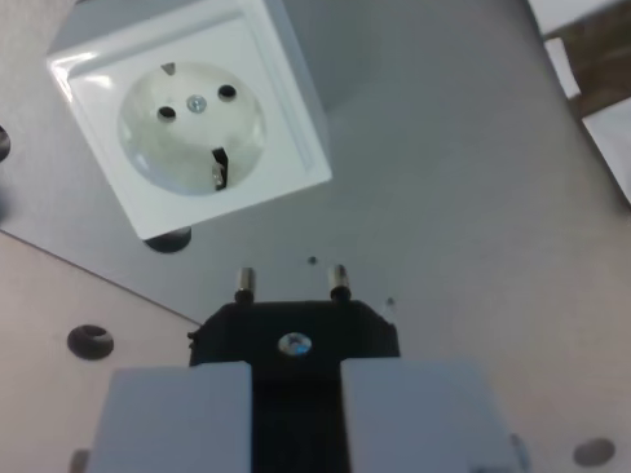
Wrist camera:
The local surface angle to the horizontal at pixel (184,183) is 66 deg.
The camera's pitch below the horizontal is 57 deg.
